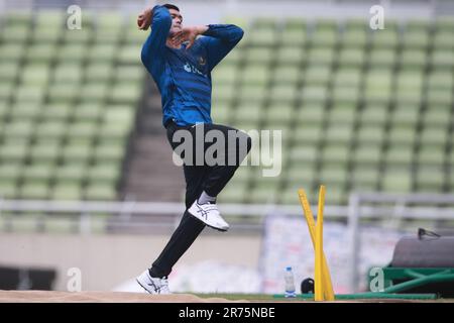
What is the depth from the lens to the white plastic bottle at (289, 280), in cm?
843.8
